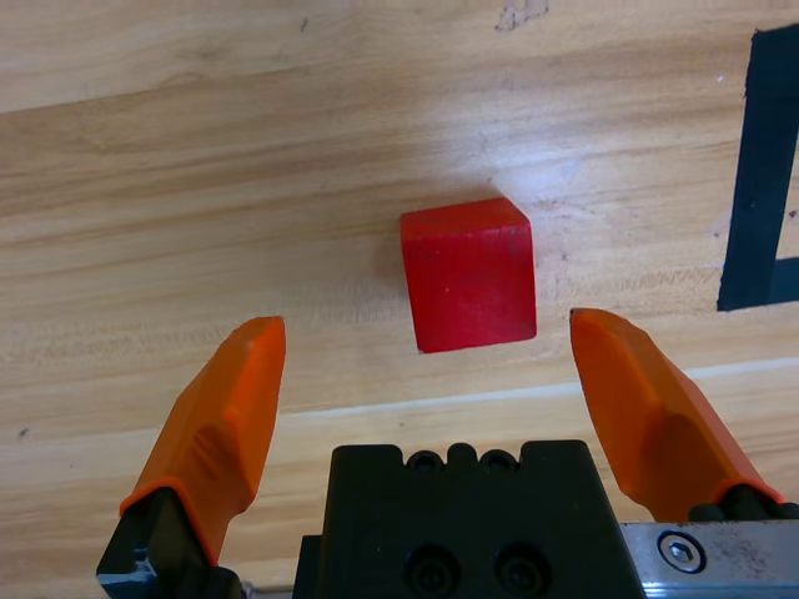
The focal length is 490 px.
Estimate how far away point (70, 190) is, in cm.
18.4
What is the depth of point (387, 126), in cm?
17.5
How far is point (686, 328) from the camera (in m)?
0.206
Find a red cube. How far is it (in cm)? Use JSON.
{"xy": [467, 252], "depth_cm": 15.1}
